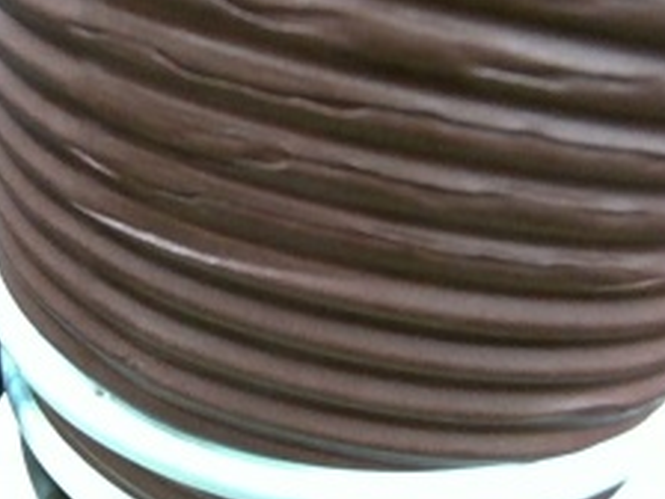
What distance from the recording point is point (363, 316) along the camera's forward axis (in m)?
0.05

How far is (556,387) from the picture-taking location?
5.6 centimetres

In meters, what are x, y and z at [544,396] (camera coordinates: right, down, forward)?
(0.018, 0.012, 0.055)

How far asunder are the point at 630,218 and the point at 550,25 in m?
0.02

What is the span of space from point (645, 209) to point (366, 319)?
0.02m

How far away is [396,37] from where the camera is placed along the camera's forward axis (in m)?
0.04

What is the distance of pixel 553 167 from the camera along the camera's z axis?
4.7cm

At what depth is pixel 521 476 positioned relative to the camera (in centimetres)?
5.7

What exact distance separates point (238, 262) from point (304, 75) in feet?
0.05

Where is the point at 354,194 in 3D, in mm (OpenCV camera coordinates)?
(2, -4, 47)

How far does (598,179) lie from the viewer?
0.05 metres

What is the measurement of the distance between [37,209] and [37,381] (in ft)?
0.06

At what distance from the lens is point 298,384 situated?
52mm

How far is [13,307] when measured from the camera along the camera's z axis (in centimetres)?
6.2

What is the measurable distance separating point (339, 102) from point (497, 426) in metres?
0.03

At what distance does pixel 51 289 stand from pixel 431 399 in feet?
0.11

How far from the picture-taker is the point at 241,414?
53mm

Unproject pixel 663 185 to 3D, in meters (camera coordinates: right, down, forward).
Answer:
(0.025, -0.005, 0.050)
